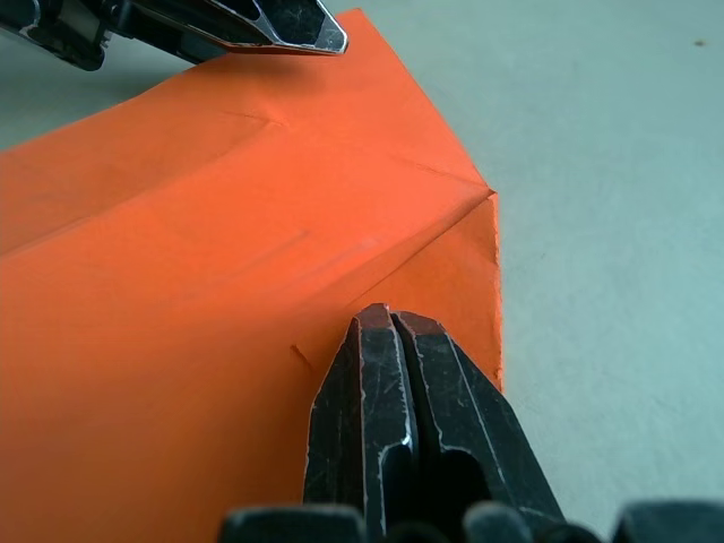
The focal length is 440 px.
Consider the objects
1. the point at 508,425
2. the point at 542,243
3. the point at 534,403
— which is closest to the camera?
the point at 508,425

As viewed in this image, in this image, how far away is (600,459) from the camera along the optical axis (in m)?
0.097

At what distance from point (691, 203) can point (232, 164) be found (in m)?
0.147

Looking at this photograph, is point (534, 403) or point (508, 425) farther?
point (534, 403)

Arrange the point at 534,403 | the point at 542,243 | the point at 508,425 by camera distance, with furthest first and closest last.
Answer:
the point at 542,243
the point at 534,403
the point at 508,425

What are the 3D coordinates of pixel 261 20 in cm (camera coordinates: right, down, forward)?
(-3.0, -7.4, 13.2)

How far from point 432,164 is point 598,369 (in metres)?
0.073

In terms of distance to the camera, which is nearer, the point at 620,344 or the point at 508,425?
the point at 508,425

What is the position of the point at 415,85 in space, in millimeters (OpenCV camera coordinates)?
(19, -65, 158)

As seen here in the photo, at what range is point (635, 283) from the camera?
12.4cm

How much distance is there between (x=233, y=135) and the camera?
0.141 m

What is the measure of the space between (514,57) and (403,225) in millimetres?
116

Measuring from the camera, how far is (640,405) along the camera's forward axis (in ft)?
0.343

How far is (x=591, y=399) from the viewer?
0.344 ft

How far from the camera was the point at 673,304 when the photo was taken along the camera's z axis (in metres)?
0.120

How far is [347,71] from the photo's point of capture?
166 millimetres

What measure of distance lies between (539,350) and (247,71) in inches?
5.41

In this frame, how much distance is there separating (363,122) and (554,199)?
0.067 m

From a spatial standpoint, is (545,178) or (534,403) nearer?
(534,403)

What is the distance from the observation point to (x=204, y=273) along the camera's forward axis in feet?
0.362

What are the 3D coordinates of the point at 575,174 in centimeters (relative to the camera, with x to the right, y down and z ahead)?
(7.2, -3.2, 15.0)

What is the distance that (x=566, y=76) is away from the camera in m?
0.185

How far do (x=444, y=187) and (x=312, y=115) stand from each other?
0.170 ft
